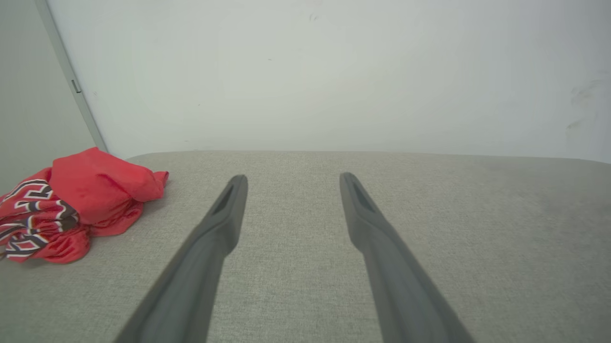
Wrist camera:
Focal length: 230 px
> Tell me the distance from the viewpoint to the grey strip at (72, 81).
61.3cm.
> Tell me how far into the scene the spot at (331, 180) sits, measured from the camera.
36.8cm.
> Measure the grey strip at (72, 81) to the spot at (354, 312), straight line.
87.7cm.
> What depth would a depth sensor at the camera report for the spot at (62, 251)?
23.3cm.
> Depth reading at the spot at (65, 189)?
23.4cm.
